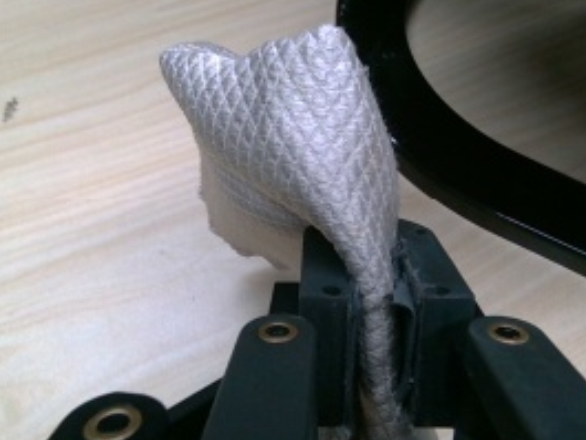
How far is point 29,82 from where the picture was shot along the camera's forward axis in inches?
10.37

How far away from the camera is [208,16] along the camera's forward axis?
28.4 cm

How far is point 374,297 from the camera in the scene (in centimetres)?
8.7

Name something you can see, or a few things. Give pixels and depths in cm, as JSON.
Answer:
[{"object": "pale quilted cloth", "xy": [297, 135], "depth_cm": 8.8}]

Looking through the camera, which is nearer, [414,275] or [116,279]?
[414,275]

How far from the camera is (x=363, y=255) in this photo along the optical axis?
0.087 meters

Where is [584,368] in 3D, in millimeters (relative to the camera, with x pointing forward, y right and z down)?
(180, 116, 59)

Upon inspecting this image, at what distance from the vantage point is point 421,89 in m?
0.236

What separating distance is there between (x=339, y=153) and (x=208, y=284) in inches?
5.11

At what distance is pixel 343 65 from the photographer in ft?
0.292

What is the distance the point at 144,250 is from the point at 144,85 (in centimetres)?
9.7

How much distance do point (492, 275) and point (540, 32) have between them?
16.0 cm

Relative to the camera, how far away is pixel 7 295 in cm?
20.6

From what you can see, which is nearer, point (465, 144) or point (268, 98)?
point (268, 98)

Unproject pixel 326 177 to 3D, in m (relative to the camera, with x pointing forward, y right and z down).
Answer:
(0.088, 0.006, -0.008)

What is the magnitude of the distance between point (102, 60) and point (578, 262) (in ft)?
0.845

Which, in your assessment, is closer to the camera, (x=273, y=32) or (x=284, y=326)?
(x=284, y=326)

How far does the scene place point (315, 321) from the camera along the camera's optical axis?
0.261ft
